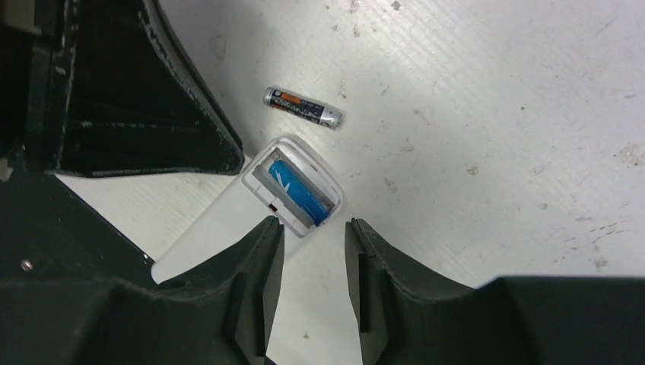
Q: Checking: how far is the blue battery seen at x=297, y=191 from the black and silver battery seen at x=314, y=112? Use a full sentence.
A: The blue battery seen at x=297, y=191 and the black and silver battery seen at x=314, y=112 are 4.3 cm apart.
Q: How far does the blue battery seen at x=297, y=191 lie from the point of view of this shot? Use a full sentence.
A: Looking through the camera, the blue battery seen at x=297, y=191 is about 18.0 cm away.
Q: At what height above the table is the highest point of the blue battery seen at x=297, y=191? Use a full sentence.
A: The top of the blue battery seen at x=297, y=191 is 1.8 cm above the table.
